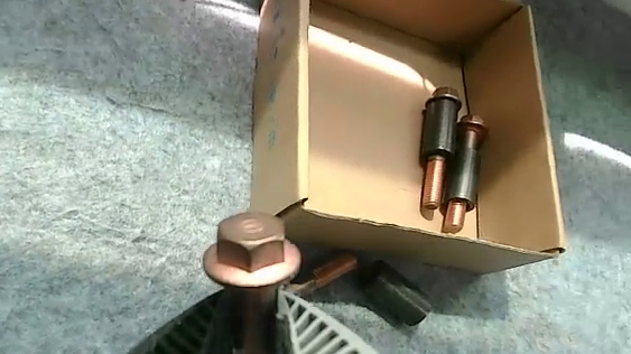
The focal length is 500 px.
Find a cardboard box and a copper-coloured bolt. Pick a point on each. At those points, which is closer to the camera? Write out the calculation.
Cardboard box: pixel (363, 35), depth ≈ 30.4 cm
Copper-coloured bolt: pixel (251, 260), depth ≈ 10.6 cm
Depths: 10.6 < 30.4
Closer to the camera: copper-coloured bolt
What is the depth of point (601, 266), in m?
0.34
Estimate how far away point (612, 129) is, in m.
0.39
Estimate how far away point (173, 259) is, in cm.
22.0
